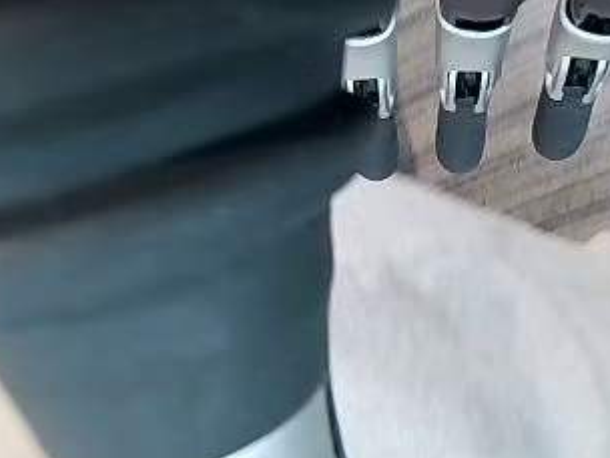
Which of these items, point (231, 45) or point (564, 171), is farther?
point (564, 171)

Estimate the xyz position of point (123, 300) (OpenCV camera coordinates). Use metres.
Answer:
(-0.015, 0.006, 0.056)

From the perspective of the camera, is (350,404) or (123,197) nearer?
(123,197)

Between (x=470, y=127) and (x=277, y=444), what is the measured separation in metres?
0.131

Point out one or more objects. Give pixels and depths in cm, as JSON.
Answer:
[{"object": "cushion", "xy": [532, 410], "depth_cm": 24.6}]

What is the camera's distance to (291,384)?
0.067 meters

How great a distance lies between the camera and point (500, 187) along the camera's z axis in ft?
1.745

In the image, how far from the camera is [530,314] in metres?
0.278

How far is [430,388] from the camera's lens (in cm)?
22.8

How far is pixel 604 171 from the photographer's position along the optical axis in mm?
474

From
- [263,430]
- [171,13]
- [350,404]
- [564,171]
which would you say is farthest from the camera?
[564,171]

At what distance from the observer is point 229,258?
5.8 centimetres

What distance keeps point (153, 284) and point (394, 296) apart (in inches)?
7.62

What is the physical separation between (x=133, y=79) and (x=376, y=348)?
7.53 inches

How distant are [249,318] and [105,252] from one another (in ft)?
0.050

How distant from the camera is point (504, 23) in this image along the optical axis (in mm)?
139

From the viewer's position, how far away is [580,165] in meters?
0.489

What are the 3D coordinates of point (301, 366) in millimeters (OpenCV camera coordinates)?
(0, 15, 68)
